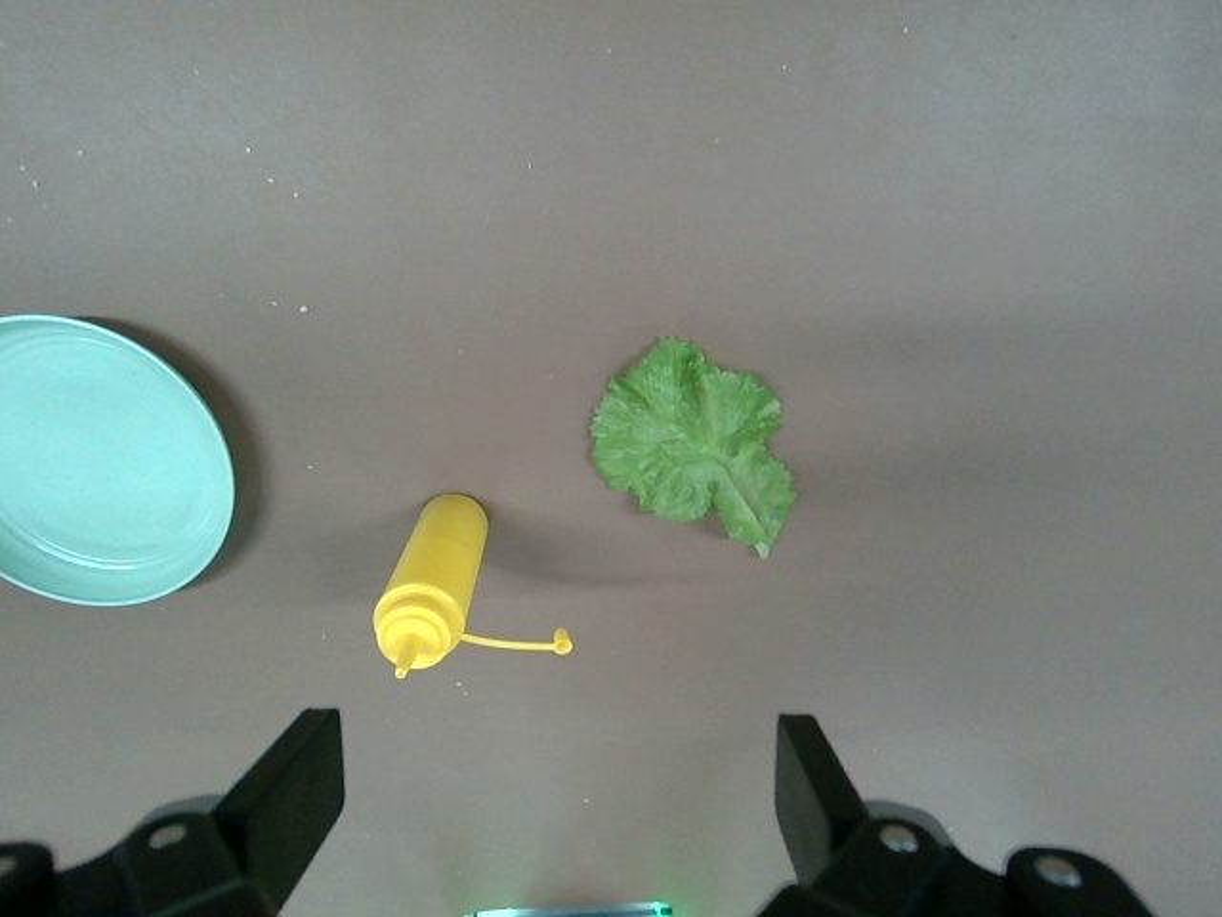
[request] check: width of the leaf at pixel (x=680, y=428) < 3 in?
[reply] Nope
